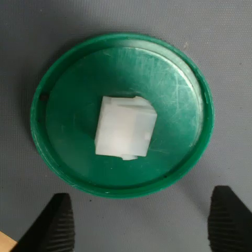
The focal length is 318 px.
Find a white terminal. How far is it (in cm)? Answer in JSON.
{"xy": [125, 127], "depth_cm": 14.9}
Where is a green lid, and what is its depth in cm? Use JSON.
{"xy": [62, 173], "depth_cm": 16.4}
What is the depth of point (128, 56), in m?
0.142
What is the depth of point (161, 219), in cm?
19.5
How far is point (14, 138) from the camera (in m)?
0.161
